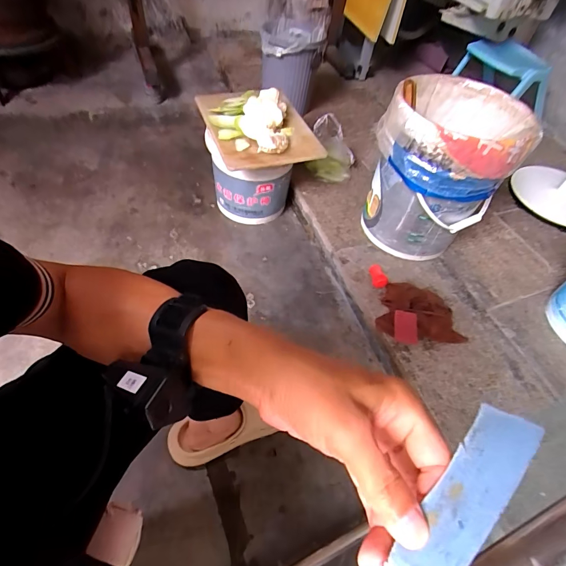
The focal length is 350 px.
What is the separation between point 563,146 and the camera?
150.2 centimetres

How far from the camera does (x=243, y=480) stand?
682 millimetres

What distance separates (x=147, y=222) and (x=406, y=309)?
0.793 metres

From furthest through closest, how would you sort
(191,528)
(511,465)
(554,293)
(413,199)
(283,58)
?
(283,58) > (554,293) > (413,199) > (191,528) > (511,465)

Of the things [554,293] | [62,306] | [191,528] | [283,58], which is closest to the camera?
[62,306]

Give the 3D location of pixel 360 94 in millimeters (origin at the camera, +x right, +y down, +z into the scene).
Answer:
(356, -869, 1598)

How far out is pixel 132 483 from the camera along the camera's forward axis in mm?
658

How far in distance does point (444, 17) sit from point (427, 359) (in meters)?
1.303

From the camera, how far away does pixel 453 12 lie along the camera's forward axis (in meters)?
1.308

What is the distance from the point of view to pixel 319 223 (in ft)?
3.475

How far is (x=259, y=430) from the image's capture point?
712 millimetres

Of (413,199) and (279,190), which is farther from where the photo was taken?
(279,190)

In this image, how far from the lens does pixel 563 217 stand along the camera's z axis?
46.35 inches

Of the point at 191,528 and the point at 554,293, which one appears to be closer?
the point at 191,528

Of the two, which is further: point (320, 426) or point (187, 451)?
point (187, 451)

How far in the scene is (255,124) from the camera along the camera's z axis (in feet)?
3.053

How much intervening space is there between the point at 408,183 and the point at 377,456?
749mm

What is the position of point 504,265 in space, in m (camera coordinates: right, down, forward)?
(0.649, -0.051, 1.018)

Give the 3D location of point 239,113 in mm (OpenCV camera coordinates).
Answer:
(-120, -471, 965)

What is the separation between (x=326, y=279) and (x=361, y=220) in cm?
20.8

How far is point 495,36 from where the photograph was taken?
5.009 feet

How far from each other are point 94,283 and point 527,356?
0.931 m

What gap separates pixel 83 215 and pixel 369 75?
1.575 m
